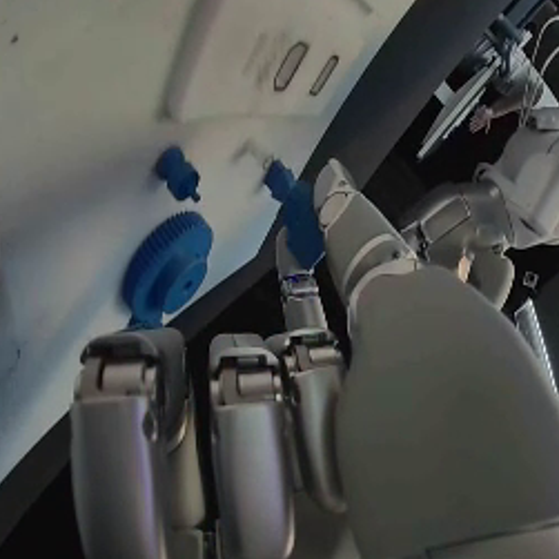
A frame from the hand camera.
Measured in 3D, the distance from the spot at pixel 555,335 to the little knob at 179,172 is 2611 millimeters.
Measured in 3D, the distance from the spot at pixel 177,56 to the spot at pixel 499,70 is 1631 millimeters.
Measured in 3D, the distance from the spot at pixel 136,183 to the spot at pixel 553,259 is 2997 millimeters.
